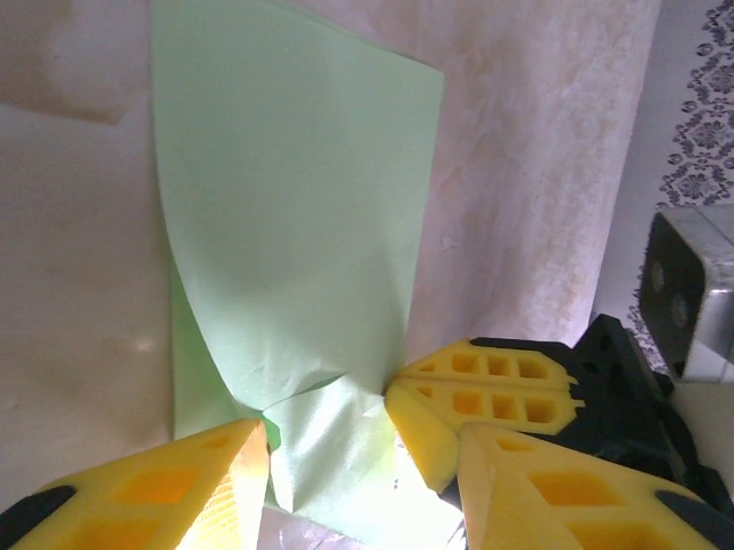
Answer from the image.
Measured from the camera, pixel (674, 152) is 53.7 cm away.
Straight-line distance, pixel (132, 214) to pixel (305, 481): 10.1 cm.
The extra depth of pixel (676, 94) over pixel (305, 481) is 37.9 cm.
